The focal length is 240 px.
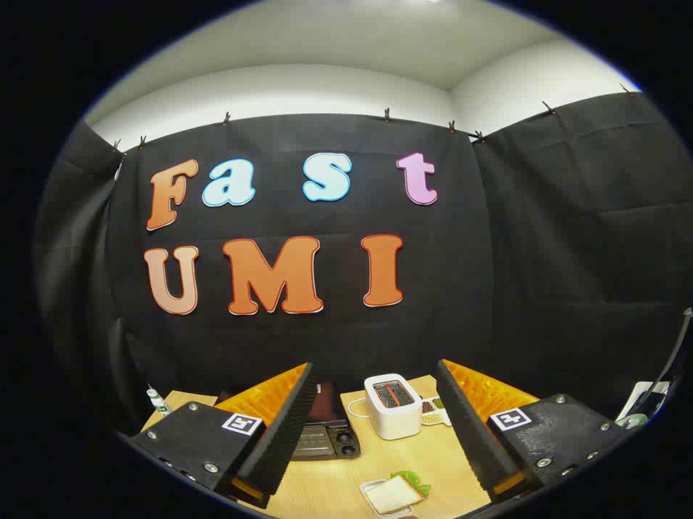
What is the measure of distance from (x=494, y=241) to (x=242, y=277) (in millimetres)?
1090

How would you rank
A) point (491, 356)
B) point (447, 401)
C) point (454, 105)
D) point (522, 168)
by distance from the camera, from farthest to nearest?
point (454, 105) → point (491, 356) → point (522, 168) → point (447, 401)

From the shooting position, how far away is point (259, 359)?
775 mm

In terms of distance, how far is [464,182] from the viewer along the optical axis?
974mm

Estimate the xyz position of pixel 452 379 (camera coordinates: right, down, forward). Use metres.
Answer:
(0.057, 0.077, 0.106)

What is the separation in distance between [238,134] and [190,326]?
942 millimetres

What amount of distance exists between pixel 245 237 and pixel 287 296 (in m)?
0.291

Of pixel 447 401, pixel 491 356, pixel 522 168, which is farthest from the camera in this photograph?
pixel 491 356

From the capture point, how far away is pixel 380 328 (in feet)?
2.789

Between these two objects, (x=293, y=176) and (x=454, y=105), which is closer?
(x=293, y=176)

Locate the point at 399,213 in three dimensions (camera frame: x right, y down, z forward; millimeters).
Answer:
(206, -209, 901)

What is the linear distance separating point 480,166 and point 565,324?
0.961 m

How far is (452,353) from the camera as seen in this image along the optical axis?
0.883 meters

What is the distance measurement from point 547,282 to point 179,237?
4.850ft

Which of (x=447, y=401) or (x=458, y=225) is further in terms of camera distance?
(x=458, y=225)

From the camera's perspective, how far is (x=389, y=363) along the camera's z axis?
839mm

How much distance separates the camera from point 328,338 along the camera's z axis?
81.8 centimetres

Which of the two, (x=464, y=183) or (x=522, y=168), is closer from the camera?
(x=522, y=168)

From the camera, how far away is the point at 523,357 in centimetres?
73.2

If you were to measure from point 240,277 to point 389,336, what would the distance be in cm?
60.7

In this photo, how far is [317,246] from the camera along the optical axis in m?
0.841

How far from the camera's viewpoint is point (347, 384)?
806mm

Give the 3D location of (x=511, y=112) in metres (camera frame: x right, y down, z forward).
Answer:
(0.827, -0.918, 0.767)
